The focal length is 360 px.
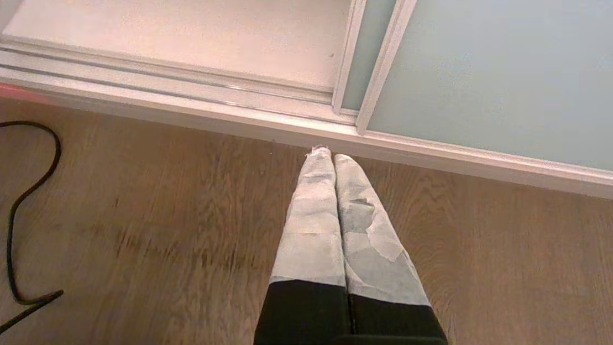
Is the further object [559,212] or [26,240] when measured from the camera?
[559,212]

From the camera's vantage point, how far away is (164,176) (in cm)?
75.1

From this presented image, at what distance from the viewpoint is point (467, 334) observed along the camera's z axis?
2.217ft

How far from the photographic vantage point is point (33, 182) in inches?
28.47

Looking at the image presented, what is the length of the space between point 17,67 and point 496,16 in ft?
3.00

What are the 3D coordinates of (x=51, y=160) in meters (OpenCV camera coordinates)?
(-0.550, -0.027, 0.746)

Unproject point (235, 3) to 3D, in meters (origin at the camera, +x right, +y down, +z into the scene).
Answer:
(-0.168, -0.397, 0.838)

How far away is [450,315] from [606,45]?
50.7cm

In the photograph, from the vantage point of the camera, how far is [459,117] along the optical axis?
639 mm

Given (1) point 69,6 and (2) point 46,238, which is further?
(1) point 69,6

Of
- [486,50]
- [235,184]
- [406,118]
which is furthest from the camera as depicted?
[235,184]

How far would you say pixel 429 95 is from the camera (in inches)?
23.47

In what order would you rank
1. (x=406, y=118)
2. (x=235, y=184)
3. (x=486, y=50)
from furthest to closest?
(x=235, y=184), (x=406, y=118), (x=486, y=50)

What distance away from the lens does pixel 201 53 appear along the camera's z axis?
2.558 ft

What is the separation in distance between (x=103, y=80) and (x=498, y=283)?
92.9 centimetres

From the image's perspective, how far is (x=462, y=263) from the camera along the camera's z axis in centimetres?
72.7

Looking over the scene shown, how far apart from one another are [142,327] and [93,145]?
1.335 feet

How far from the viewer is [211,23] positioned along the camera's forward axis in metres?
0.81

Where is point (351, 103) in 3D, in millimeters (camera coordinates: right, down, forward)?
(88, -135, 703)

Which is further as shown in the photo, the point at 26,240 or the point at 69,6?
the point at 69,6

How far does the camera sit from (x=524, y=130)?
64.9 centimetres

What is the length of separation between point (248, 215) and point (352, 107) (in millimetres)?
305

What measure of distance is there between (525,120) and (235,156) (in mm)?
562
